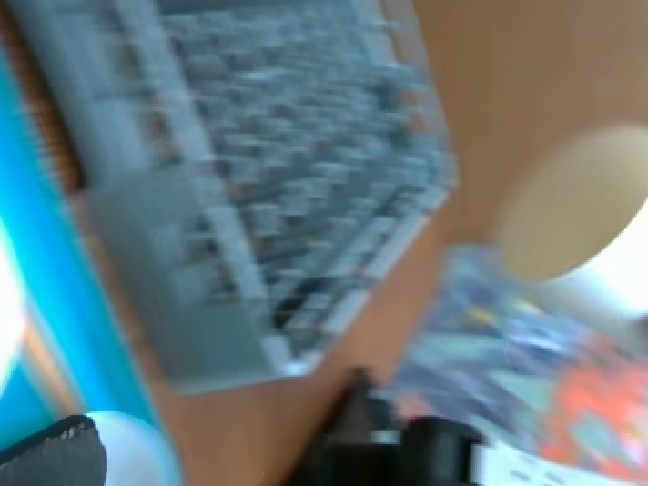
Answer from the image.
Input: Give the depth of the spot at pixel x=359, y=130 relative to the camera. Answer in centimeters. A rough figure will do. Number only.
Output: 73
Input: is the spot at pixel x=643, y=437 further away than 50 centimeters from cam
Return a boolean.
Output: True
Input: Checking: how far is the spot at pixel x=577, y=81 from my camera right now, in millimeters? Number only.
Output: 821
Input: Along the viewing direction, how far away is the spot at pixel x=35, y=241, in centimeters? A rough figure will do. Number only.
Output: 38
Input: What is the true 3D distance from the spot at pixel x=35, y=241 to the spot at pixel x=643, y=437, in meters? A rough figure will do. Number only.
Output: 1.04
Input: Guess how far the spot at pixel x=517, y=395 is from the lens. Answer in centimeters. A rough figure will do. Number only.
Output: 108
